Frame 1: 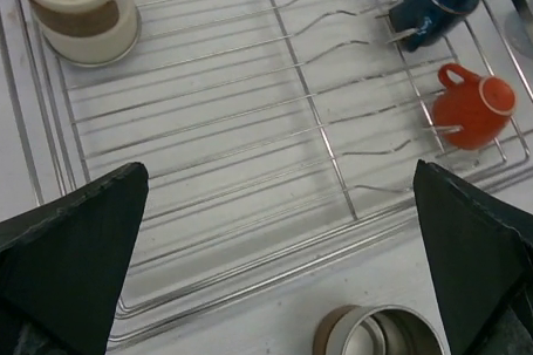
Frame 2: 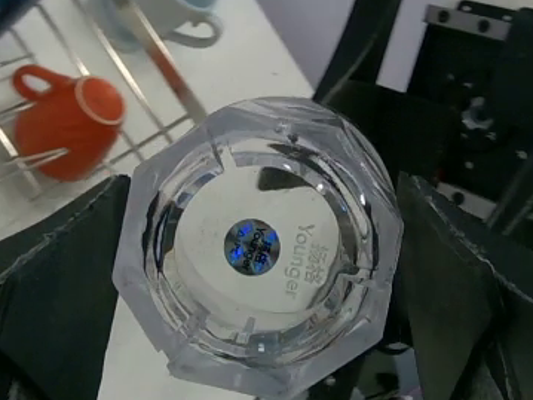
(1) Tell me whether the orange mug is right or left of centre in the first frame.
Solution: right
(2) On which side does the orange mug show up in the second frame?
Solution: left
